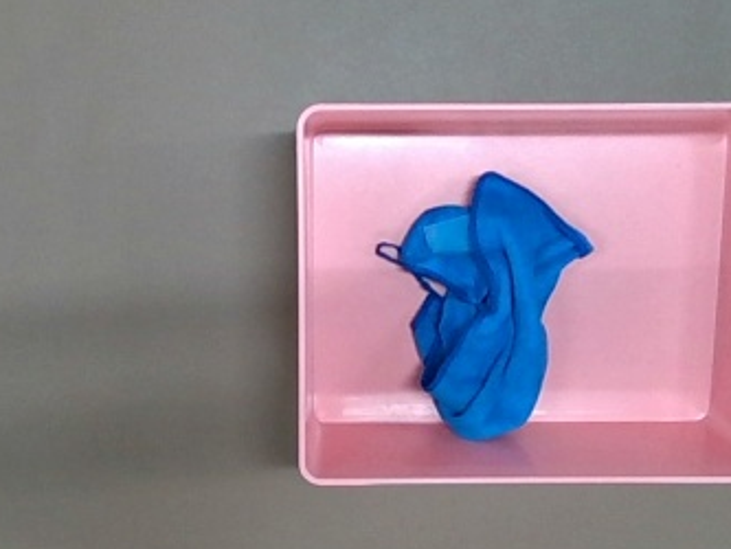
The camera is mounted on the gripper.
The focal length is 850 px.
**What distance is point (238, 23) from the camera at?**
About 595 mm.

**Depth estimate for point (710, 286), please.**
About 647 mm.

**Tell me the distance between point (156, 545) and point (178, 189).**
About 278 mm.

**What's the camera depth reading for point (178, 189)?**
About 609 mm.

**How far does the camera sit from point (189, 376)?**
About 629 mm.

